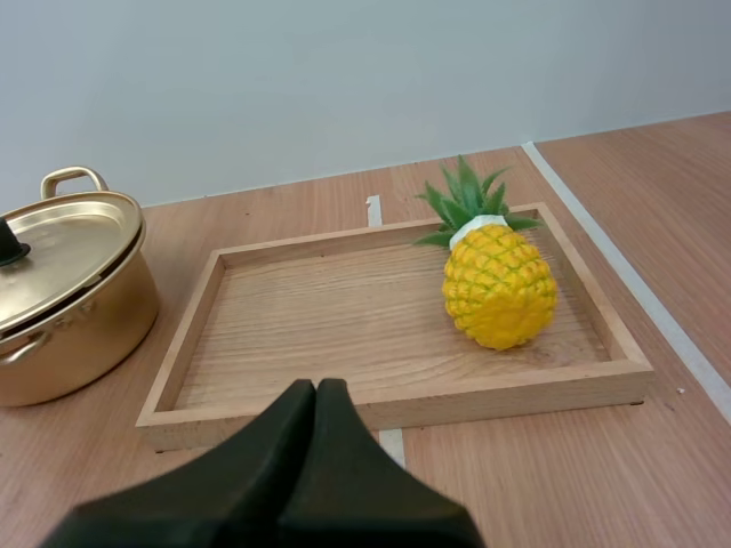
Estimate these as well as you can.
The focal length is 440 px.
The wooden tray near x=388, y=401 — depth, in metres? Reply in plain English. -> The distance between the lens and the wooden tray near x=388, y=401 is 0.218 m.
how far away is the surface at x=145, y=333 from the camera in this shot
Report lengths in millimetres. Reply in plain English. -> The surface at x=145, y=333 appears at a camera distance of 321 mm.
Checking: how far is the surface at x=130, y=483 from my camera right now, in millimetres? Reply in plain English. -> From where the picture was taken, the surface at x=130, y=483 is about 233 mm away.
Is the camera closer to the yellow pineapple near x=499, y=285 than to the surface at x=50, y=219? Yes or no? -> Yes.
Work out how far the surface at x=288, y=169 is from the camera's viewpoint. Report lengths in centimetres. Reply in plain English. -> In this image, the depth of the surface at x=288, y=169 is roughly 47.4 cm.
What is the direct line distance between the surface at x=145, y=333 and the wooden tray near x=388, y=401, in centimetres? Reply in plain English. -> Measured point to point, the surface at x=145, y=333 and the wooden tray near x=388, y=401 are 20.2 cm apart.
